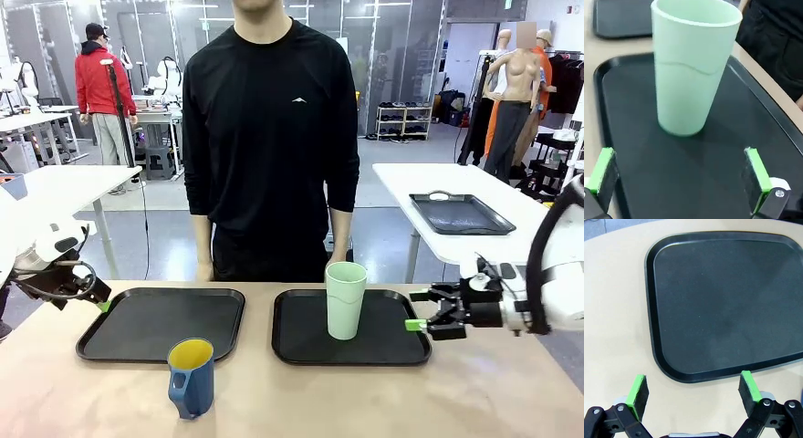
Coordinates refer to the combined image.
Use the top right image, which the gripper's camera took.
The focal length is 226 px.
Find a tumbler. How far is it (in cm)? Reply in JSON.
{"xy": [694, 62], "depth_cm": 21.3}
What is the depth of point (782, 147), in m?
0.289
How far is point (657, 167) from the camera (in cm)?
25.3
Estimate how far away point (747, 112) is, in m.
0.337
